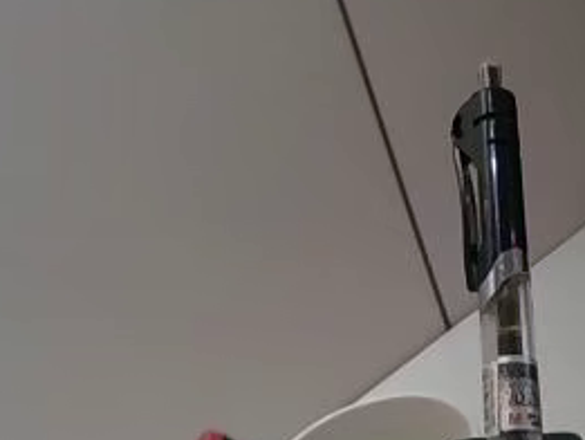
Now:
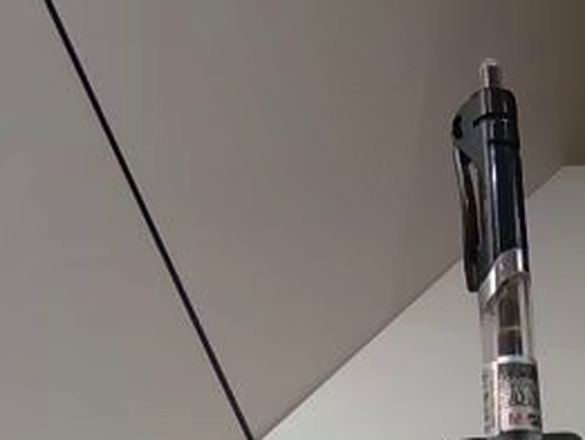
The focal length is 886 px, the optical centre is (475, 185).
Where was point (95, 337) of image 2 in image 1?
[324, 214]
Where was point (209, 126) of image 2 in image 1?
[432, 33]
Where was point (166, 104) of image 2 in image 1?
[398, 8]
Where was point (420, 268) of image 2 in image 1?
out of view
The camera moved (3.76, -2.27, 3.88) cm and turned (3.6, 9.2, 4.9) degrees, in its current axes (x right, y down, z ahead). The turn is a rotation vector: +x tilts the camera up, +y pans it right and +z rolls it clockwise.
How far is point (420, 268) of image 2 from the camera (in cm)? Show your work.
Match in image 1: out of view, so can't triangulate
Depth by eye ≈ 75.1 cm
